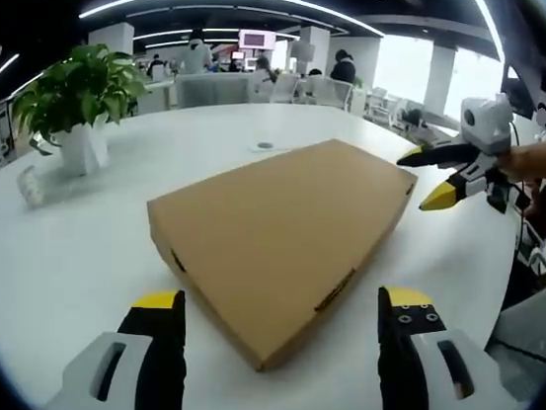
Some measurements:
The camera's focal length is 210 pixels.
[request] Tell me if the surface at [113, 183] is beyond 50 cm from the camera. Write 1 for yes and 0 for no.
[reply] 0
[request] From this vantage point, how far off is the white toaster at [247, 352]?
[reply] no white toaster in view
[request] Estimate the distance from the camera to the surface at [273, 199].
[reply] 17.1 cm
